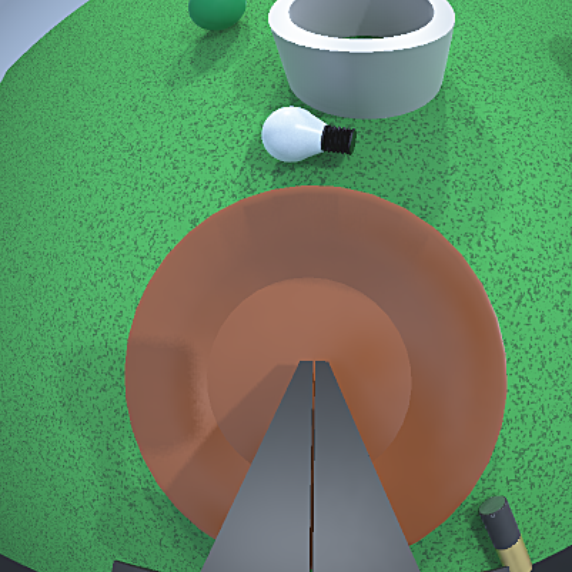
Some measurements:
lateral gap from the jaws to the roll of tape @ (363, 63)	Right: 0.8 inches
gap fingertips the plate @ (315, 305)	1.2 inches
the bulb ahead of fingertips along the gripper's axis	2.9 inches
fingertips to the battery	4.6 inches
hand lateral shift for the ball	Left: 2.8 inches
